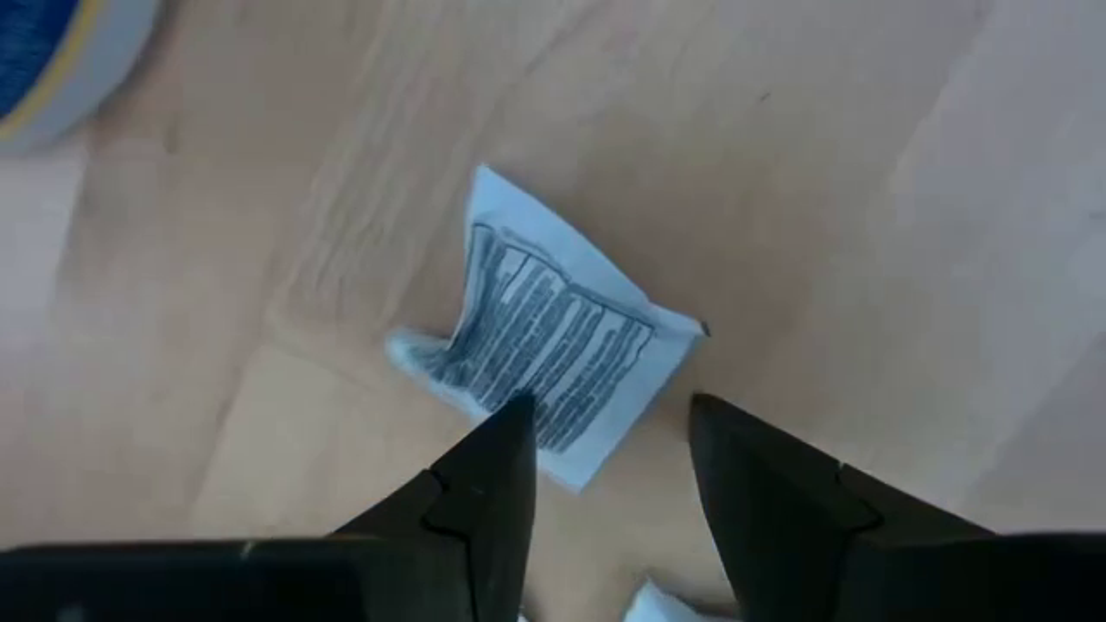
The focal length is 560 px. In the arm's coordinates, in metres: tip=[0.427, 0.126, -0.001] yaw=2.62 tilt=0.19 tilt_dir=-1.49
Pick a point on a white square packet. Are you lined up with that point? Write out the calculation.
White square packet: at (552, 342)
Going straight down, the gripper lands at: (609, 414)
Offset right in the image ≈ -0.011 m
Offset up in the image ≈ 0.015 m
Image right, in the arm's axes = (cos(yaw), sin(yaw)) = (cos(2.62), sin(2.62)) = (-0.867, 0.498)
Image up, in the arm's axes = (-sin(yaw), cos(yaw)) = (-0.498, -0.867)
Move = offset right · image right + offset up · image up = -0.011 · (-0.867, 0.498) + 0.015 · (-0.498, -0.867) = (0.002, -0.018) m
New position = tip + move = (0.427, 0.126) + (0.002, -0.018) = (0.429, 0.108) m
Distance to move = √(0.002² + (-0.018)²) = 0.018 m
Lined up (within 0.02 m)? 0.018 < 0.02, so yes
